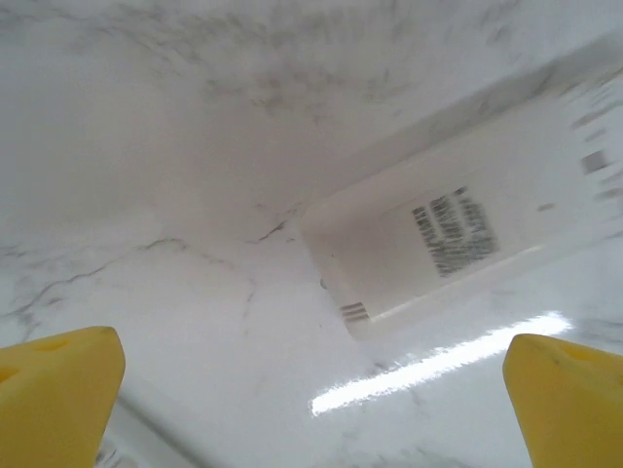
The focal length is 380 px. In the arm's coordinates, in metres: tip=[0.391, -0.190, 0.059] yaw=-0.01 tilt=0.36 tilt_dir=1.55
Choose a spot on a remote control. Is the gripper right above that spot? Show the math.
Remote control: at (428, 234)
Where the gripper would land: (314, 288)
Error right in the picture ≈ 0.038 m
Error up in the picture ≈ 0.024 m
Picture right, in the arm's axes = (cos(yaw), sin(yaw)) = (cos(-0.01), sin(-0.01)) = (1.000, -0.010)
Picture up, in the arm's axes = (-sin(yaw), cos(yaw)) = (0.010, 1.000)
Move = error right × picture right + error up × picture up = 0.038 × (1.000, -0.010) + 0.024 × (0.010, 1.000) = (0.038, 0.024) m
Target = tip + move = (0.391, -0.190) + (0.038, 0.024) = (0.429, -0.166) m
Distance to move = √(0.038² + 0.024²) = 0.045 m
Lined up (within 0.02 m)? 0.045 ≥ 0.02, so no
